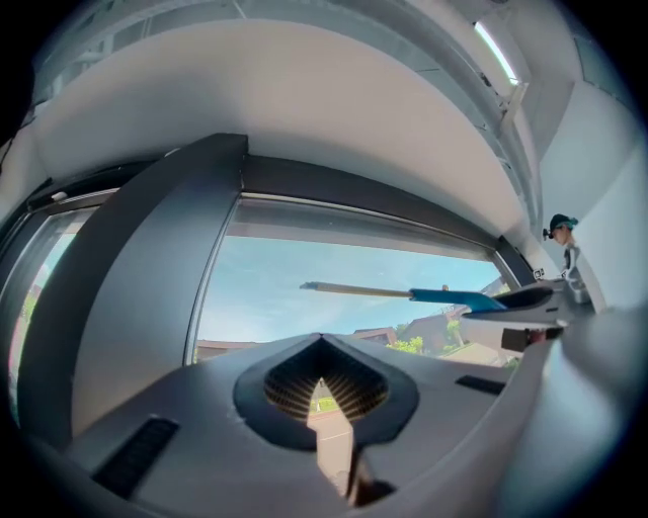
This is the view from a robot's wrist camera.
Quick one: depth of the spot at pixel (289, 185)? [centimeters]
31.8cm
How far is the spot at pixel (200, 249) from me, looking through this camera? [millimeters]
153mm
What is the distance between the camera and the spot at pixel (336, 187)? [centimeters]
35.1cm
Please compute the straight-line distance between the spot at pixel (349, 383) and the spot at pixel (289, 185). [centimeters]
35.5cm
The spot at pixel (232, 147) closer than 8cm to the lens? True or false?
False
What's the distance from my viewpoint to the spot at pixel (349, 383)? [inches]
2.9in
